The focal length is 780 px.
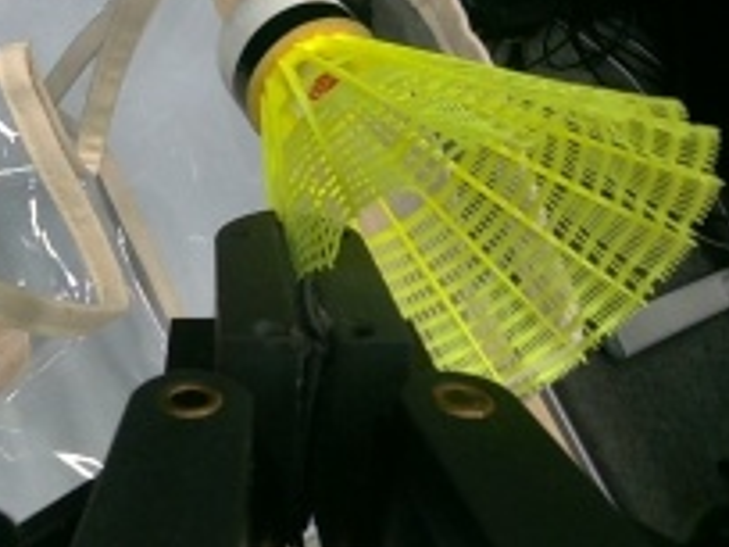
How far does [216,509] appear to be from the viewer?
0.058m

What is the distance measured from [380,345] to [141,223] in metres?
0.298

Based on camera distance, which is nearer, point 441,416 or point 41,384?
point 441,416

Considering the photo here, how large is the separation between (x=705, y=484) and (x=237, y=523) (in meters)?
1.494

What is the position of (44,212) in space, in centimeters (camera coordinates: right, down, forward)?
(-14.4, -2.7, 33.1)

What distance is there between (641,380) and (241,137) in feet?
3.853

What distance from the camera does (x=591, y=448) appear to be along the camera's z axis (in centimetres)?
131.9

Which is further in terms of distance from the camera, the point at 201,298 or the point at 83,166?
the point at 201,298

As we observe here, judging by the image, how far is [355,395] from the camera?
0.080 meters

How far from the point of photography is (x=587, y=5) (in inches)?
68.43

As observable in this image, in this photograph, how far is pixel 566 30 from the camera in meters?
1.741

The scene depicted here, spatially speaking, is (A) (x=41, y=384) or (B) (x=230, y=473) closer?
(B) (x=230, y=473)

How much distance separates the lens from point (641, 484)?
52.76 inches

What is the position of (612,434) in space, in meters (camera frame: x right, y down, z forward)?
(0.386, 0.255, 1.352)

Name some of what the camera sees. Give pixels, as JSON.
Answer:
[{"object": "yellow shuttlecock", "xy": [459, 194]}]

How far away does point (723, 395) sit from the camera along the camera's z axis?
151.6 cm

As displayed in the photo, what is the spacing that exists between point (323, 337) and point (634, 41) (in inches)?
75.94

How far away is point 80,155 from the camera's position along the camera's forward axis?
26.8cm
